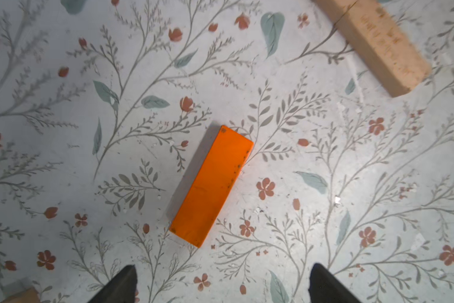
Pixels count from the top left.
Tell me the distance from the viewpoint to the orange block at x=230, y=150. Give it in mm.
153 millimetres

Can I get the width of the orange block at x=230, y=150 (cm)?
2.8 centimetres

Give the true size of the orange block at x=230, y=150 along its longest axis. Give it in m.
0.087 metres

